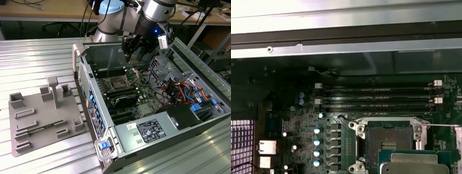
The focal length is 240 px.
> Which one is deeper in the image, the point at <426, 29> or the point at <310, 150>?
the point at <310, 150>
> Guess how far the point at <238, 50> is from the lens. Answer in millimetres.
approx. 183 millimetres
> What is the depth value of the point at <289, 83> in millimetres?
approx. 333 millimetres
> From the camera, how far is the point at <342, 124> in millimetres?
approx. 310 millimetres
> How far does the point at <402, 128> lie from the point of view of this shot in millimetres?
approx. 290 millimetres
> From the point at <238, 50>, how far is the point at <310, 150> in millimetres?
approx. 176 millimetres
